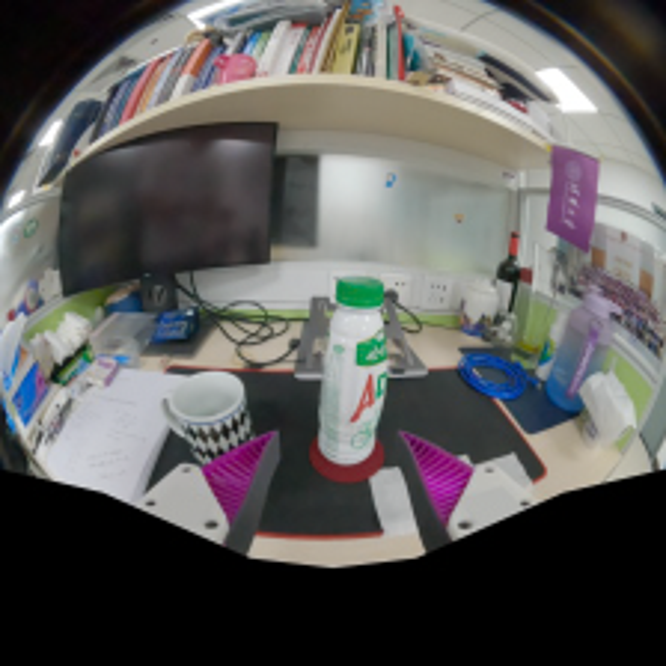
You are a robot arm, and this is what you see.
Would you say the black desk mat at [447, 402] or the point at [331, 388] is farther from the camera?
the black desk mat at [447, 402]
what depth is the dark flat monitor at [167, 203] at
446 mm
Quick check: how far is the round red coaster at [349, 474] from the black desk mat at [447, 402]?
220 mm
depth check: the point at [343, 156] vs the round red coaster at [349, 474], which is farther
the point at [343, 156]
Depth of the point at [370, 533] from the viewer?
209 mm
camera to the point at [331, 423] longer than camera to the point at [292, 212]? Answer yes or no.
no
